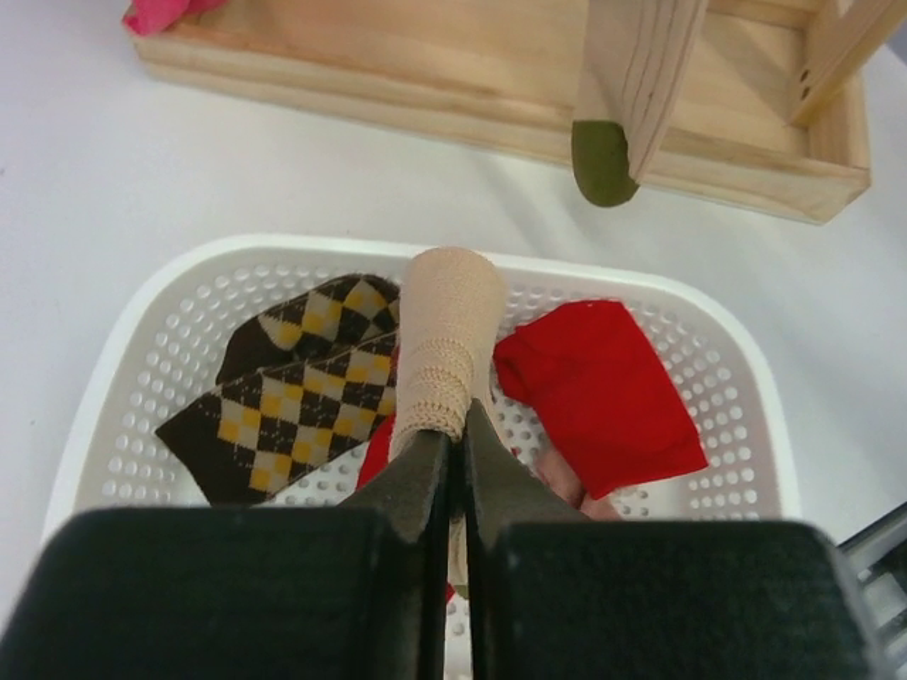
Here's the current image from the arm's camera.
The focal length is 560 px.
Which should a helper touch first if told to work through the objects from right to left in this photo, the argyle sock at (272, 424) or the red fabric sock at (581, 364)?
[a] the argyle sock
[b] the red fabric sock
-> b
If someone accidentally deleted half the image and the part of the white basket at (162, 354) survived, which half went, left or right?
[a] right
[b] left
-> a
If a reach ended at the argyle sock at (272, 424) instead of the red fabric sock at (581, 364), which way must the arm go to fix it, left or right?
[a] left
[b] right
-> b
